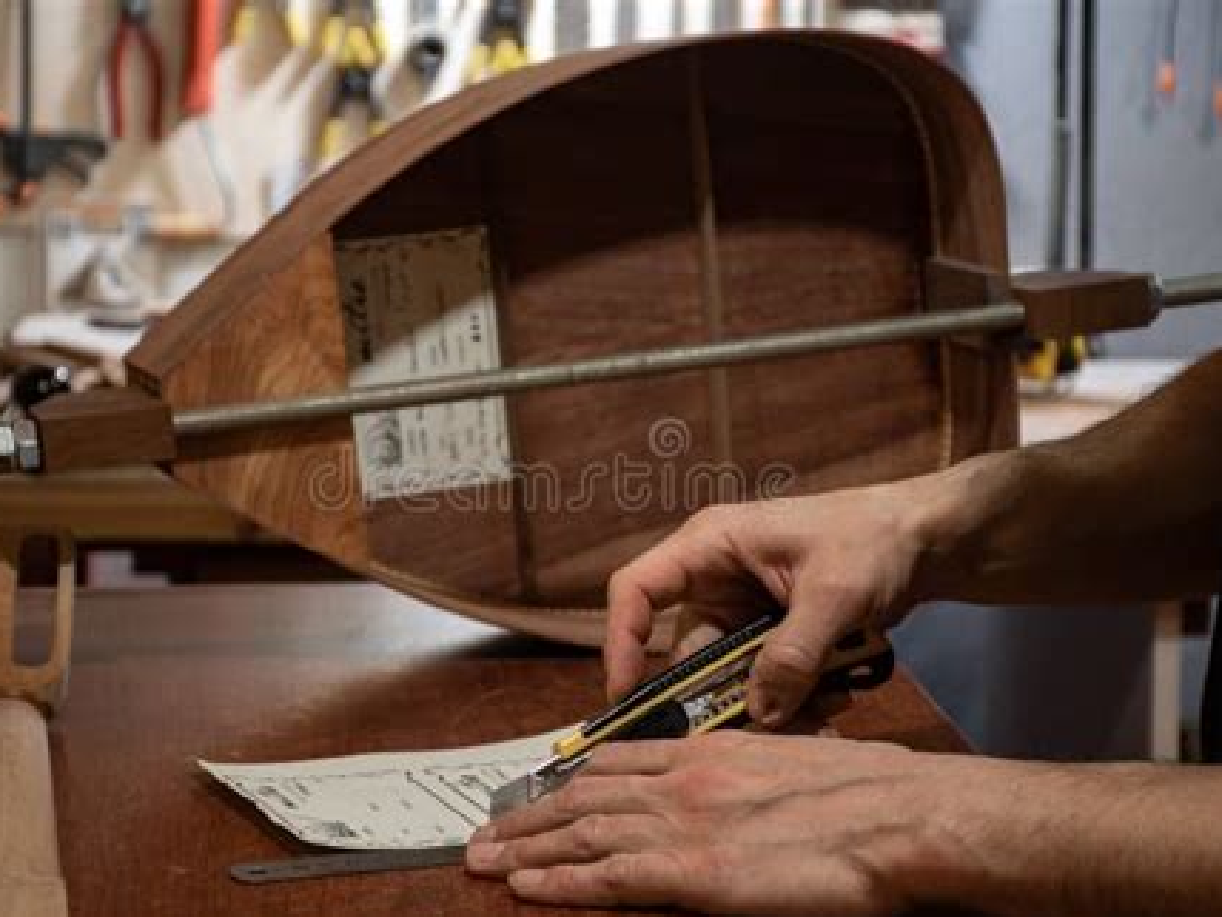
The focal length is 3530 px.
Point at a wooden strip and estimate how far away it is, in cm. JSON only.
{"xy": [707, 257], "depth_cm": 172.5}
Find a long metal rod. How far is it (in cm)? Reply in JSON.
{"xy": [596, 371], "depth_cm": 158.9}
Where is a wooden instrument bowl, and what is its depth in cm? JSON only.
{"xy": [625, 271], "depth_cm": 171.5}
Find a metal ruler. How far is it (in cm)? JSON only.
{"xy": [346, 864], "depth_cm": 132.1}
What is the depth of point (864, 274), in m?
1.76
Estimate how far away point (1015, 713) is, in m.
2.25
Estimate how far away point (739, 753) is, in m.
1.29
